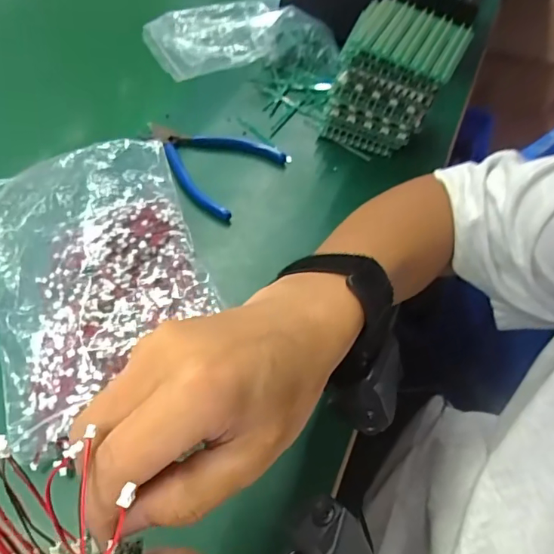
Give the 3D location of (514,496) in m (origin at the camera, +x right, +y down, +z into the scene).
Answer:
(0.160, 0.148, 0.328)

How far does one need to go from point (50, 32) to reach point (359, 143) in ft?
2.42

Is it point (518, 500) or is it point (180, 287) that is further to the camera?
point (180, 287)

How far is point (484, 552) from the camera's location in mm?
330

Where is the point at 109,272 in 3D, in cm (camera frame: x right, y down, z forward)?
(-13.2, -0.4, 38.4)

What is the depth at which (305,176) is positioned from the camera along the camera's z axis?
1.646 ft

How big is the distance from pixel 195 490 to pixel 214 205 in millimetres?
318

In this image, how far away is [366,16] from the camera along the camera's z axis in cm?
46.1

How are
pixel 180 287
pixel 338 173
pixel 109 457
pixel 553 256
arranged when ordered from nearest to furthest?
pixel 109 457 → pixel 553 256 → pixel 180 287 → pixel 338 173

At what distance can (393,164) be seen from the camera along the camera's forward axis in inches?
20.89

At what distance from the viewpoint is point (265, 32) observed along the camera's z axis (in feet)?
1.82

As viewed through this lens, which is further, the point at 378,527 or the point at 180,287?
the point at 378,527

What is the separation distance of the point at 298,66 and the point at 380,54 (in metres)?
0.20

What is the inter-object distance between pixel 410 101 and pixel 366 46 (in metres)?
0.07

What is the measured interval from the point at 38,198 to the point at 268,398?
0.33 m

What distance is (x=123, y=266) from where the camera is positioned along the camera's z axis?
0.39 metres

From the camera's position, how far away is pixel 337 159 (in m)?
0.53

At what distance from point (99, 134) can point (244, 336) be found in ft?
3.43

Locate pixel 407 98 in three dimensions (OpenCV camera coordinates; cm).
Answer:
(12.3, -16.8, 46.6)

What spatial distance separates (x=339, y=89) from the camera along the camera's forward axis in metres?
0.49

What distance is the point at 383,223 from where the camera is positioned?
1.151 feet

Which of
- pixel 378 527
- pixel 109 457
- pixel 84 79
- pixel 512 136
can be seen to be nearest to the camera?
pixel 109 457

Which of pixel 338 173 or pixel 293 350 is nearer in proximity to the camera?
pixel 293 350
